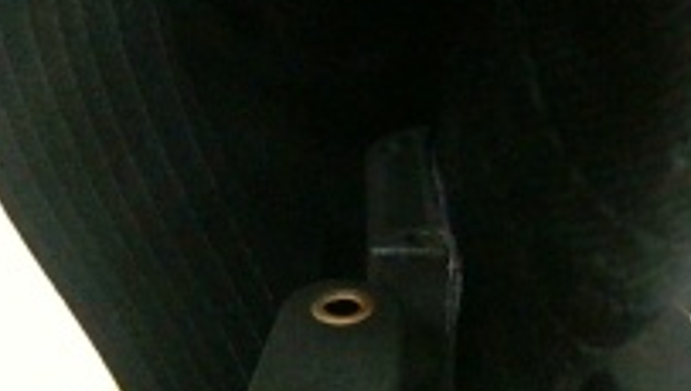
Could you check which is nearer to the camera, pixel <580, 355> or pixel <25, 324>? Pixel <580, 355>
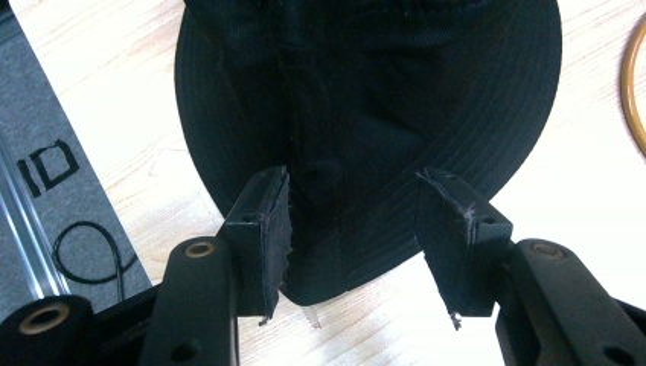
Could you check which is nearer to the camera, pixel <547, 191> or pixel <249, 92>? Pixel <249, 92>
